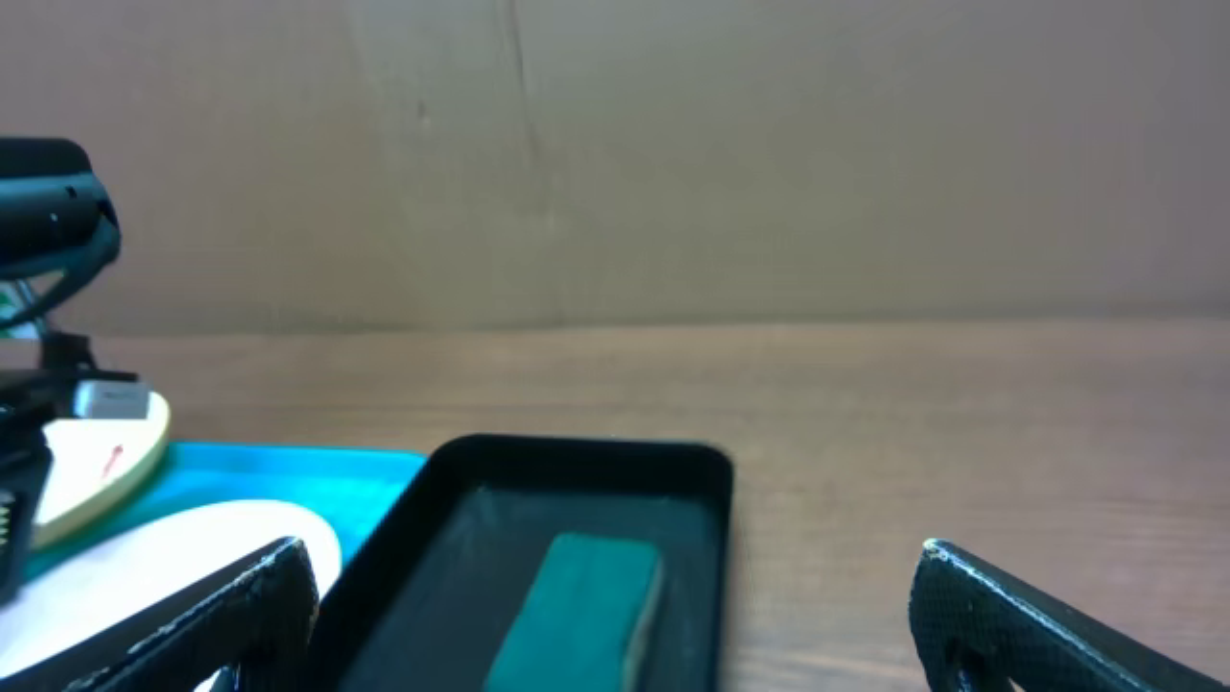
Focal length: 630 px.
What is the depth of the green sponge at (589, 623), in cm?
28.7
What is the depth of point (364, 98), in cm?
59.1
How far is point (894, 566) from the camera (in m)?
0.323
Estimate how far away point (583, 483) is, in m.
0.393
